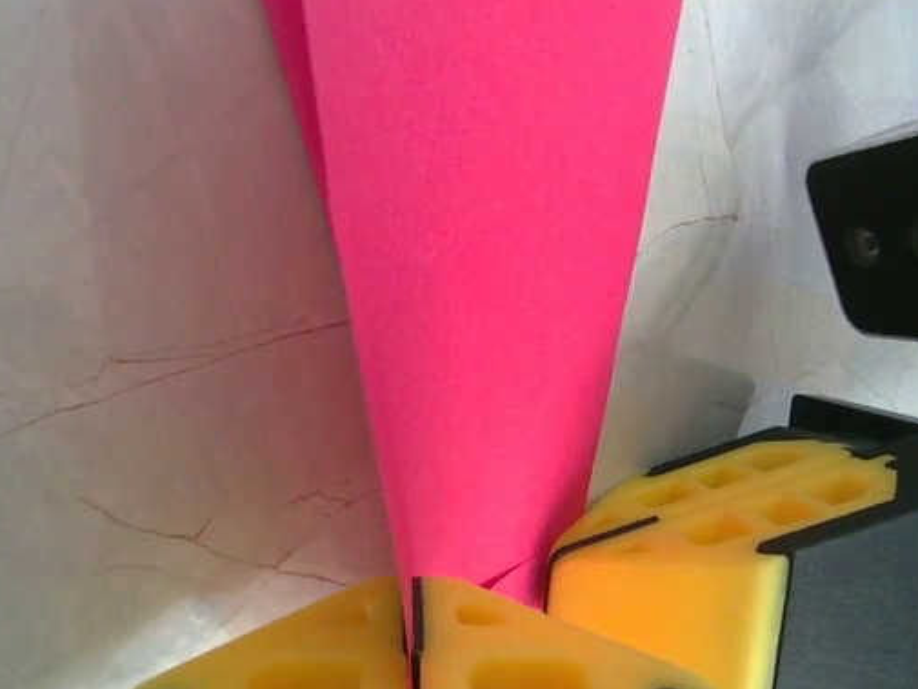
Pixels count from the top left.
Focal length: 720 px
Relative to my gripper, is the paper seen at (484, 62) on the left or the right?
right
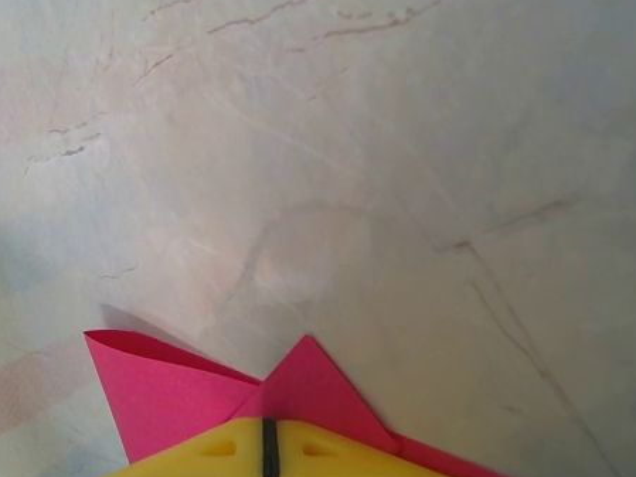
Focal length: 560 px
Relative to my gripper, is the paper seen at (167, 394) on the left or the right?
left
